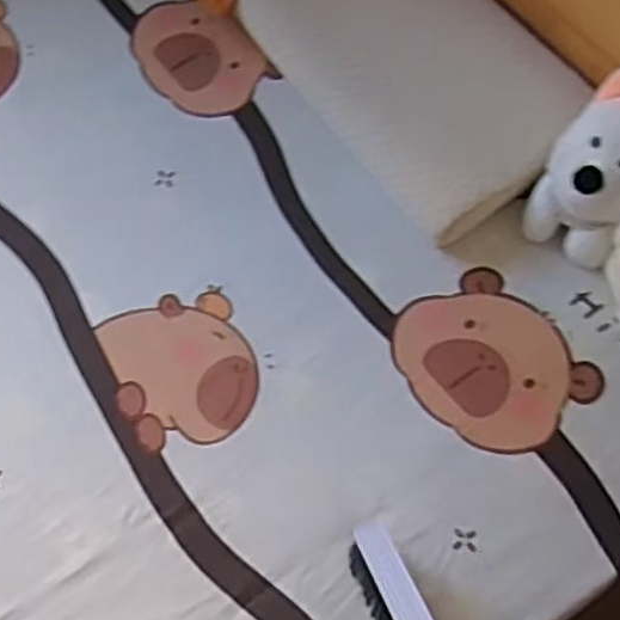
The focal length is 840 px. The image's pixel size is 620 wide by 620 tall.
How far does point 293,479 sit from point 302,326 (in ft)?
0.625

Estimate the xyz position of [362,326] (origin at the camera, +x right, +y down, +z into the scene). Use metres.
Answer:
(0.062, 0.021, 1.052)

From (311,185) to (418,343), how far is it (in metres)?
0.252

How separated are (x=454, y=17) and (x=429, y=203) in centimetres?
23.5

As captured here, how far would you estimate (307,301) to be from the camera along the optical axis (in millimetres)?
1063

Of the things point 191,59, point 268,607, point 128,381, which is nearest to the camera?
point 268,607

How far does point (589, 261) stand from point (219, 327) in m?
0.458

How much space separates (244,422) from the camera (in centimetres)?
100.1

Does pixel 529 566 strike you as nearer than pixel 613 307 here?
Yes

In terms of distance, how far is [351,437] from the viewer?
3.284 feet

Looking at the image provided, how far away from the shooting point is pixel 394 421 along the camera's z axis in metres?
1.009

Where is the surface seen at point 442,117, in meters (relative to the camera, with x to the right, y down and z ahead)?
(0.160, -0.238, 1.080)

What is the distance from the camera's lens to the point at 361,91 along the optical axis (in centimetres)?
110.7

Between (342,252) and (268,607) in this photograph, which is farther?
(342,252)

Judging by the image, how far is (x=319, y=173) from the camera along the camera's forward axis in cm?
111.8

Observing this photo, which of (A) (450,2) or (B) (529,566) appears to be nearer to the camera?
(B) (529,566)

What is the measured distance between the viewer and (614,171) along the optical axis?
3.111 feet

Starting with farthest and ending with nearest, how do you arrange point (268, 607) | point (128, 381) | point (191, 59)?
point (191, 59) → point (128, 381) → point (268, 607)

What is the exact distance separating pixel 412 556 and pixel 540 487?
0.541 ft

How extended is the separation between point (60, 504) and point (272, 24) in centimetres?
68.1

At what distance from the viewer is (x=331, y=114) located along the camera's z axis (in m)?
1.126

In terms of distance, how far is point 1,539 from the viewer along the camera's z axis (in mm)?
916

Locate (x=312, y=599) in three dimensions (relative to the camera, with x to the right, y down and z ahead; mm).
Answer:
(1, 315, 916)
